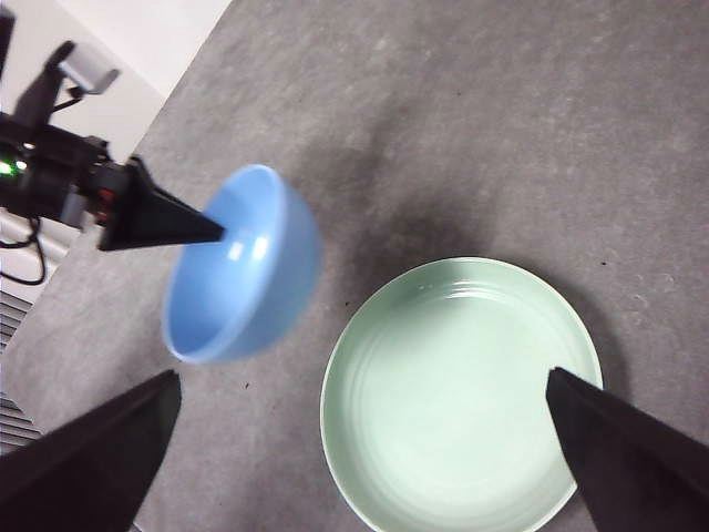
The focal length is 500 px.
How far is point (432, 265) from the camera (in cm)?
39.0
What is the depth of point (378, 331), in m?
0.405
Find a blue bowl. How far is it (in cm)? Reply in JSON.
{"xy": [239, 288], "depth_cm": 41.5}
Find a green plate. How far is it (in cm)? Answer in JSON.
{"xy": [439, 437], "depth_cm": 34.5}
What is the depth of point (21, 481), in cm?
7.5
